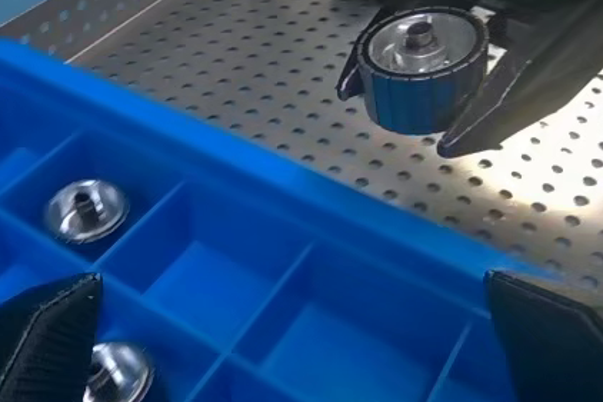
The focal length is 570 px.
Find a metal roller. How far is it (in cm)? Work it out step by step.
Location: (423, 56)
Edge pixels: (361, 76), (485, 66)
Size in pixels = √((485 - 361)² + (76 - 66)²) = 124 px
Physical size ≈ 3.4 cm
Distance = focal length · physical size / size in pixels = 570 · 3.4 / 124 = 15.6 cm
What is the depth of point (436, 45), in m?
0.160
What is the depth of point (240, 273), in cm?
22.0
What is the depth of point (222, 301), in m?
0.213
